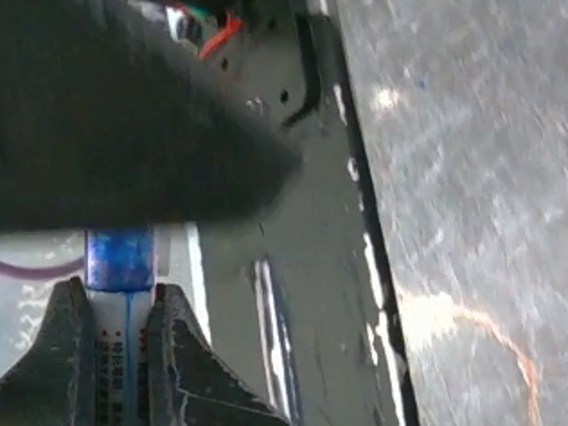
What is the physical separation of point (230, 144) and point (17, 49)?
0.090 ft

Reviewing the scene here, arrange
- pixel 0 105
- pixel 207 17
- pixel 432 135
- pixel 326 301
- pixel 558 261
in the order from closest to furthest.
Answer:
1. pixel 0 105
2. pixel 558 261
3. pixel 432 135
4. pixel 326 301
5. pixel 207 17

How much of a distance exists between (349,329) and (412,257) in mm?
44

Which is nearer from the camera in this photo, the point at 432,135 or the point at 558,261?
the point at 558,261

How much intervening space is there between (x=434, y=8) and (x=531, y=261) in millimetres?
107

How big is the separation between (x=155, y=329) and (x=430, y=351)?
0.204 metres

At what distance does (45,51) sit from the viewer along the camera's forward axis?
0.086 m

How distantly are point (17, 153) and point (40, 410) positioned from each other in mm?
30

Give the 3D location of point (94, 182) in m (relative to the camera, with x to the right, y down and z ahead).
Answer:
(-0.023, -0.004, 0.090)

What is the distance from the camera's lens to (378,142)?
33.2 centimetres

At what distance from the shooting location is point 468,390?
0.941 ft

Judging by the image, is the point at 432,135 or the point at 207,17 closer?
the point at 432,135

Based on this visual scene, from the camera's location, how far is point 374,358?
320mm

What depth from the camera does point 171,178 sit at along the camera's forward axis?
3.64 inches

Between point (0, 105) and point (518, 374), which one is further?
point (518, 374)

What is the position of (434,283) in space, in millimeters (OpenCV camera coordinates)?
(54, 26, 303)

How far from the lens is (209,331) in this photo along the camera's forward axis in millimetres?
404

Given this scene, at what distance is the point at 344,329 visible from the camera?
336mm

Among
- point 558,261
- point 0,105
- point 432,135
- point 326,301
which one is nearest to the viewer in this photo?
point 0,105

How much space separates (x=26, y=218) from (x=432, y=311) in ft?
0.759

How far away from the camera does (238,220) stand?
0.096 m

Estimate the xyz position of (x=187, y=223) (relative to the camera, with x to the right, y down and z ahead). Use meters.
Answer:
(-0.012, 0.001, 0.094)

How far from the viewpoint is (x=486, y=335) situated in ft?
0.930
